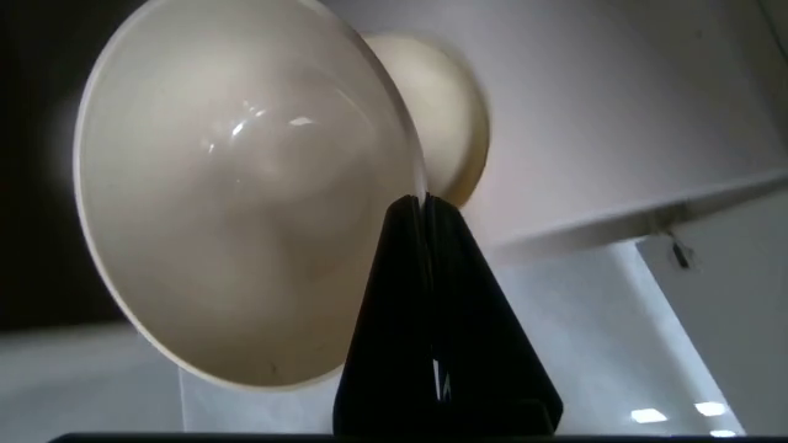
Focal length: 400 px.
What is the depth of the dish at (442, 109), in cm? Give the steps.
Actual size ≈ 10.6 cm
Edge pixels: (410, 34), (475, 186)
Apparent size = √((475 − 410)² + (186 − 34)²) = 165 px
Distance = focal length × actual size / apparent size = 400 × 10.6 / 165 = 25.7 cm
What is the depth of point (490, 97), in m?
0.239
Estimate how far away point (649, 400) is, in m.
0.575
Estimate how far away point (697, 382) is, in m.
0.563
